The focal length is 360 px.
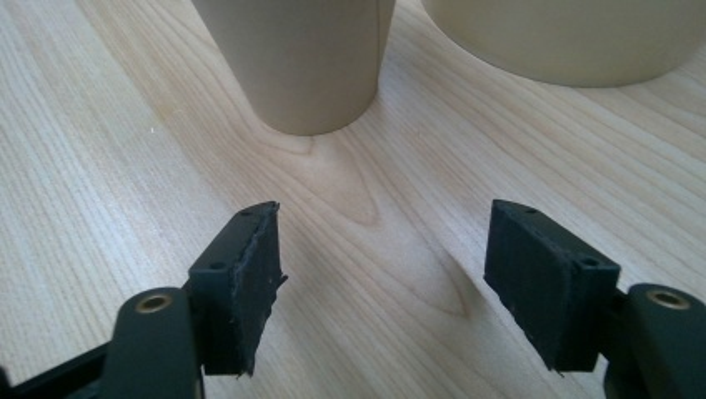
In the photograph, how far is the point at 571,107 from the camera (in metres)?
0.142

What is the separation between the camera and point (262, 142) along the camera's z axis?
13.6cm

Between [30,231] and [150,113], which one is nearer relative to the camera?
[30,231]

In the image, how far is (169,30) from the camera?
0.164 meters

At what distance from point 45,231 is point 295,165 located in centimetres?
8.7

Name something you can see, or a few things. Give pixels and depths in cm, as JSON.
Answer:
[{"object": "cup", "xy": [303, 57], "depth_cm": 10.2}, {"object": "canister", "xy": [565, 32], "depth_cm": 12.7}]

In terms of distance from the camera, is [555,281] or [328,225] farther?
[328,225]

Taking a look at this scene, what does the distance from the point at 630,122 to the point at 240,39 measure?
0.144 m

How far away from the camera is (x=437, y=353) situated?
0.341 feet

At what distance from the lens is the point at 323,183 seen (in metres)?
0.128

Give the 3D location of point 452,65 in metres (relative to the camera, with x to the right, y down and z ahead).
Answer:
(0.042, -0.056, 0.152)

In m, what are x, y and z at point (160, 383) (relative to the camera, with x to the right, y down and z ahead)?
(-0.023, 0.022, 0.042)

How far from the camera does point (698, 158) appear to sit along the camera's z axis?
13.1 cm

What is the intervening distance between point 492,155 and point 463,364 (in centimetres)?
7.3

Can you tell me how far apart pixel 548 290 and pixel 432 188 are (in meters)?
0.061

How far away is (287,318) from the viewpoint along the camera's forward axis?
0.108 metres

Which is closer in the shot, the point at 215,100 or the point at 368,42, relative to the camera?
the point at 368,42

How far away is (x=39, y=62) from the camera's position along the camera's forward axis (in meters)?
0.156
